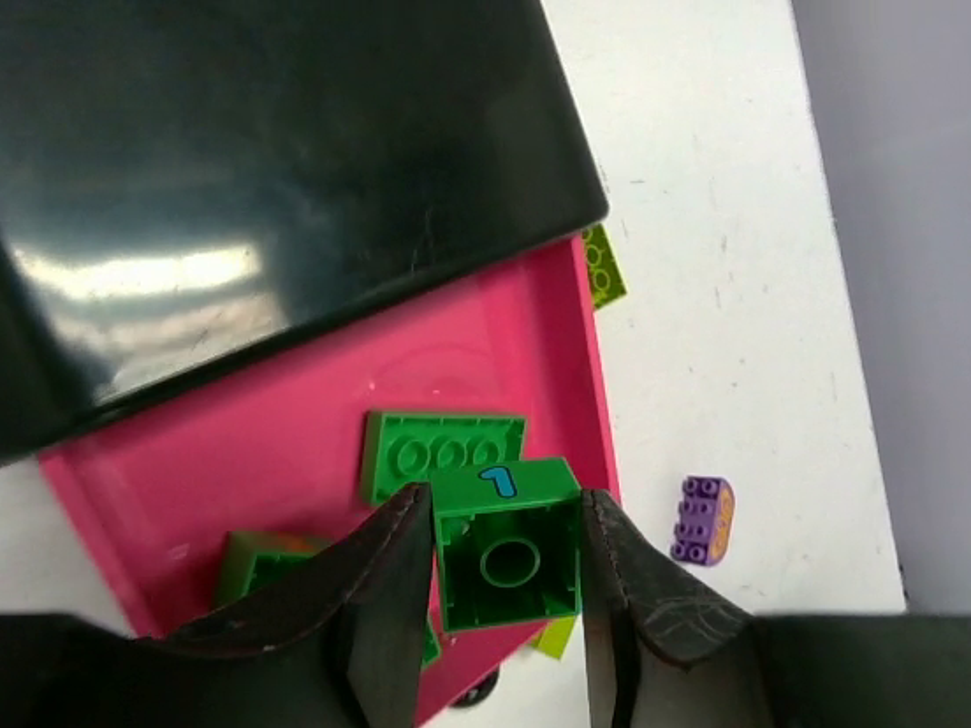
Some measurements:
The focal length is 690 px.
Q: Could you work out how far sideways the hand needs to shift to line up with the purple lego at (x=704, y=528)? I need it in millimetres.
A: 125 mm to the right
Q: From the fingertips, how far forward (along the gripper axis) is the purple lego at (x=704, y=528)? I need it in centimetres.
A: approx. 17.1 cm
